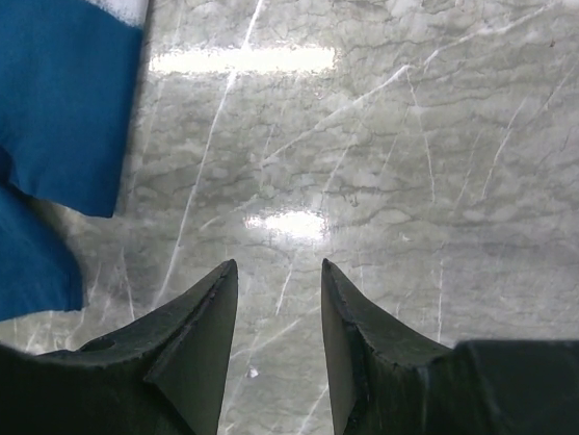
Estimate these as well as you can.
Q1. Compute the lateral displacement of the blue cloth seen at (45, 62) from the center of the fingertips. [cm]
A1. 15.1 left

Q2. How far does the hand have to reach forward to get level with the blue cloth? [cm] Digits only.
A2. 15.7

